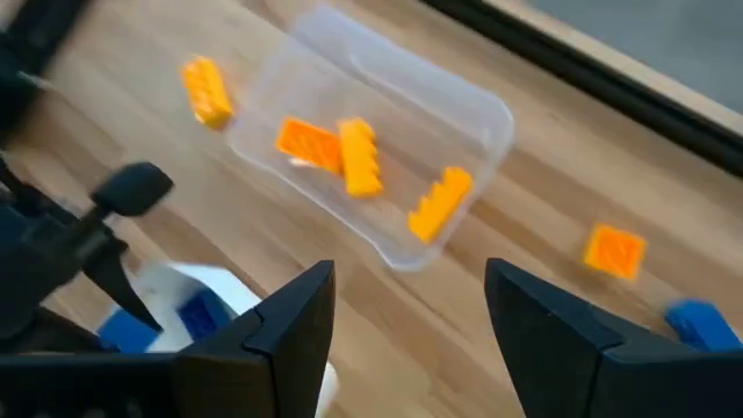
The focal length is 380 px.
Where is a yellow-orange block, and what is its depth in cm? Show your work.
Position in the image: (615, 251)
Opposite edges: (608, 272), (621, 232)
Span in pixels = sqrt((621 - 608)**2 + (272 - 232)**2) = 42 px
Real span ~ 3.3 cm
Distance = focal length * real span / span in pixels = 380 * 3.3 / 42 = 29.9 cm
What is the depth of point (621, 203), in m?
0.310
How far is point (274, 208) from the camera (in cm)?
37.9
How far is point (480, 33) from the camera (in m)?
0.349
